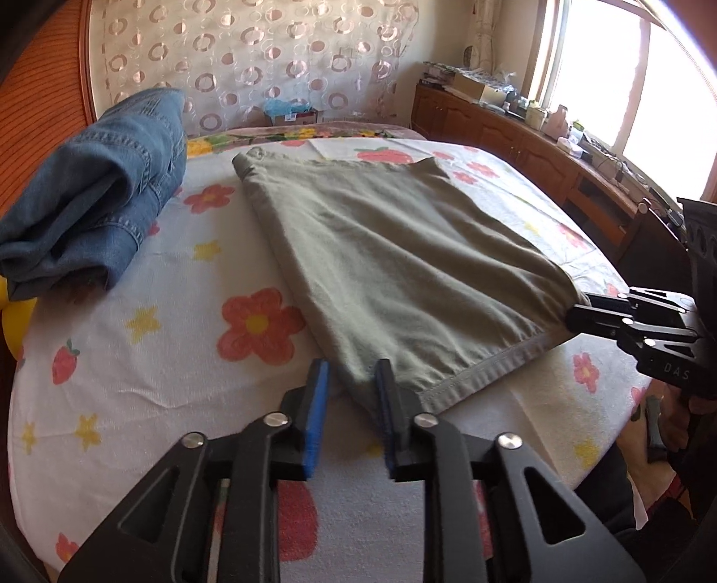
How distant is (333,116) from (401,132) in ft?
2.483

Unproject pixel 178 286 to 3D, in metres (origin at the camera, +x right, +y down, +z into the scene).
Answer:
(-0.118, -0.011, 0.163)

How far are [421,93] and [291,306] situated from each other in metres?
2.289

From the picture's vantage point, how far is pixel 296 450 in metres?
0.069

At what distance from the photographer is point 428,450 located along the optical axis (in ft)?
0.223

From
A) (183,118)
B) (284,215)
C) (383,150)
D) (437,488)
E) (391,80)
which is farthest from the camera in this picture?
(391,80)

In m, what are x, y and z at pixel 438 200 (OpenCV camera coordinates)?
(0.082, -0.096, 0.240)

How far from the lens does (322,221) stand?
0.656 feet

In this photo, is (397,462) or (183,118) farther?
(183,118)

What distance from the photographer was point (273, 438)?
69 mm

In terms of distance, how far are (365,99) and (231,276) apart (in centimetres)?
211.7

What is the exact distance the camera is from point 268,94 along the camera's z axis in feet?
4.722

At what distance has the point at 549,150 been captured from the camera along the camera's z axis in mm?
950

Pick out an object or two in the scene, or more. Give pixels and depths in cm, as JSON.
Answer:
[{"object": "wooden cabinet", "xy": [538, 157], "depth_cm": 102.9}, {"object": "flowered bed cover", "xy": [148, 359], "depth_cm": 12.7}, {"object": "folded grey-green pants", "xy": [395, 251], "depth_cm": 18.3}]

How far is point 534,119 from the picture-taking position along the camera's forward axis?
3.711 ft

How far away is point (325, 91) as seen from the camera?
1.543 m

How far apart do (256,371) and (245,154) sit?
0.239m

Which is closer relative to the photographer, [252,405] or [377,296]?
[252,405]
